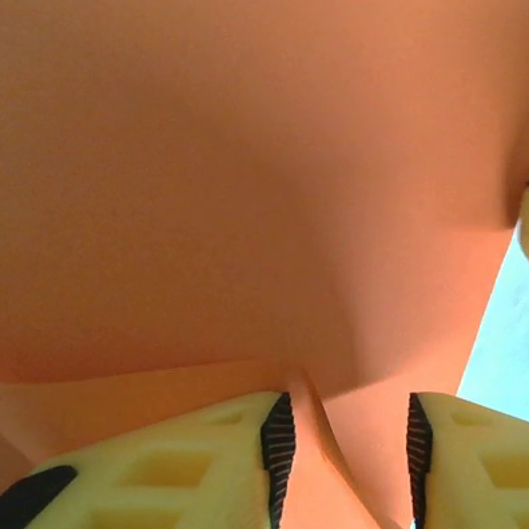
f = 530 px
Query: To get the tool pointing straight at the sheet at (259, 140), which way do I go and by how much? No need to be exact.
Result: 1 centimeter to the left and 5 centimeters up in the end effector's frame.
